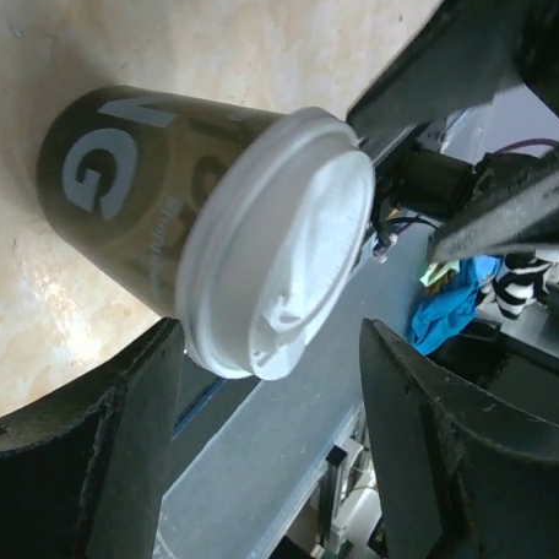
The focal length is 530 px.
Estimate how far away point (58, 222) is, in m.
0.20
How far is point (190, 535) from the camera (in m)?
0.47
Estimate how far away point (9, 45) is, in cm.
16.6
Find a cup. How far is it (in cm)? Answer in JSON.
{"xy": [186, 184], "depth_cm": 15.2}
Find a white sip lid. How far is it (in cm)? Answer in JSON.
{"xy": [277, 233], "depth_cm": 14.0}
